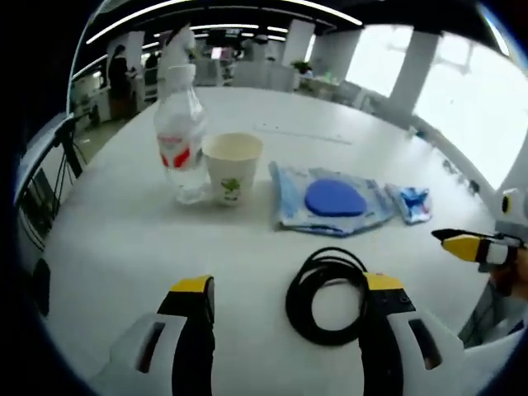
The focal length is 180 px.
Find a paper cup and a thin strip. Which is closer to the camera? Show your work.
Paper cup: pixel (232, 168), depth ≈ 18.1 cm
Thin strip: pixel (302, 134), depth ≈ 44.9 cm
Comparison: 18.1 < 44.9
Closer: paper cup
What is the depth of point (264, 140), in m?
0.380
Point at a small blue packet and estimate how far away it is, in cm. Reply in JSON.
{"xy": [413, 203], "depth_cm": 30.9}
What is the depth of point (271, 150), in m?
0.355
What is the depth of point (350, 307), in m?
0.164
